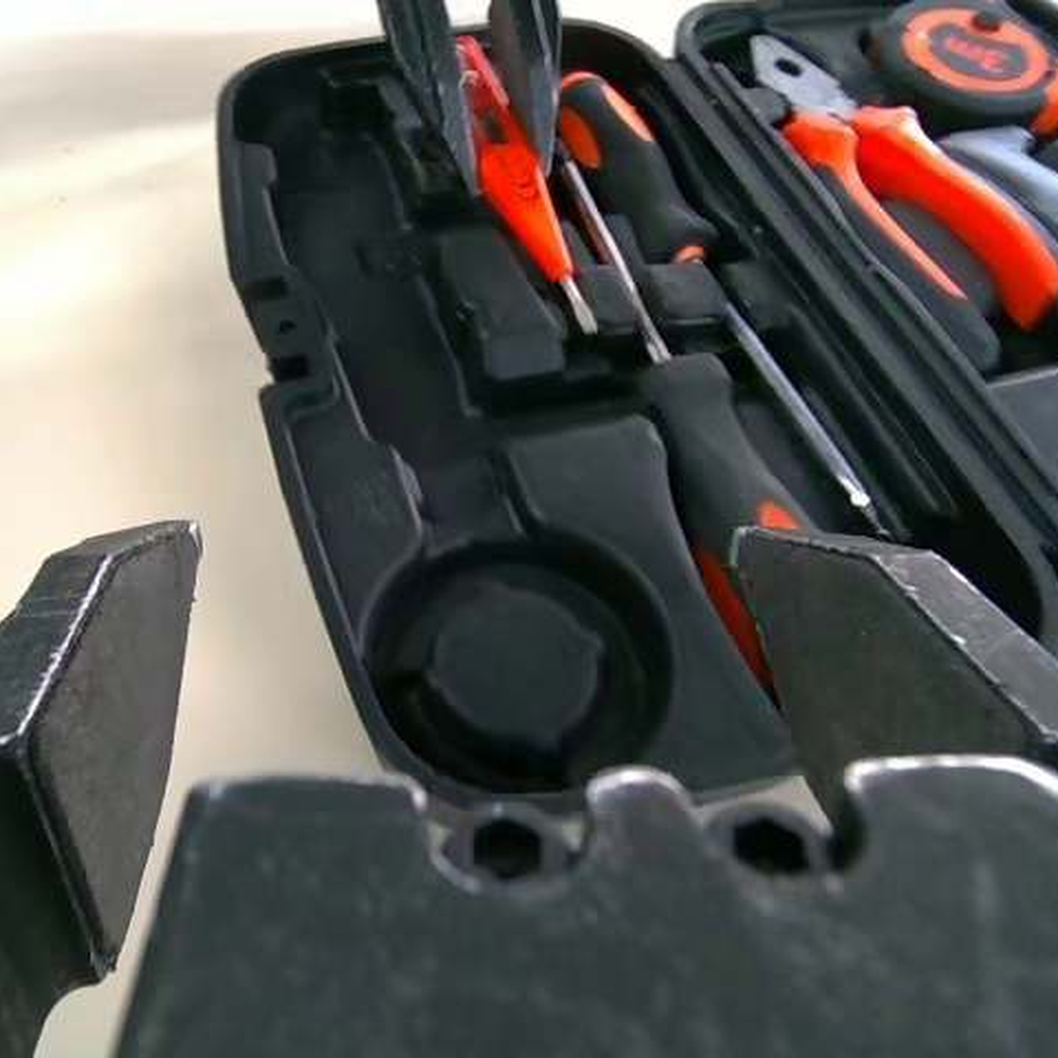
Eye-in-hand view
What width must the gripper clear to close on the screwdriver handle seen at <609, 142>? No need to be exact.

2 cm

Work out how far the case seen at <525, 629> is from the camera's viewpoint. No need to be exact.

18 cm

